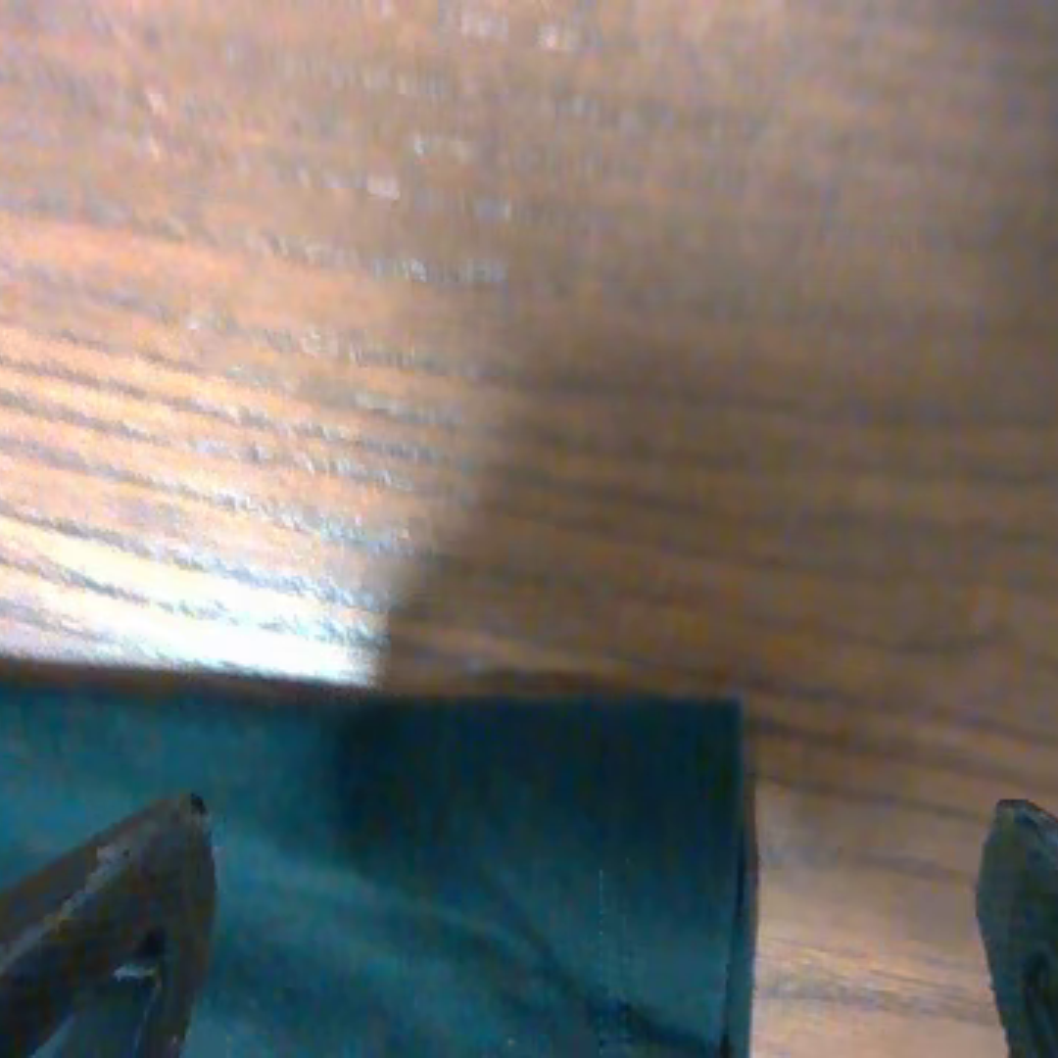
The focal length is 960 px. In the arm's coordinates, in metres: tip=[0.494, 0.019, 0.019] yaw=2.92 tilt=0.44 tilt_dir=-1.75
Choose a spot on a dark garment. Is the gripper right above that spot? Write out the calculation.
Dark garment: pixel (489, 865)
Where the gripper would land: (597, 797)
Offset right in the image ~ -0.014 m
Offset up in the image ~ -0.009 m
Image right, in the arm's axes = (cos(yaw), sin(yaw)) = (cos(2.92), sin(2.92)) = (-0.976, 0.220)
Image up, in the arm's axes = (-sin(yaw), cos(yaw)) = (-0.220, -0.976)
Move = offset right * image right + offset up * image up = -0.014 * (-0.976, 0.220) + (-0.009) * (-0.220, -0.976) = (0.016, 0.006) m
New position = tip + move = (0.494, 0.019) + (0.016, 0.006) = (0.510, 0.025) m
Distance to move = sqrt(0.016**2 + 0.006**2) = 0.017 m
Lined up (within 0.02 m)? 0.017 < 0.02, so yes
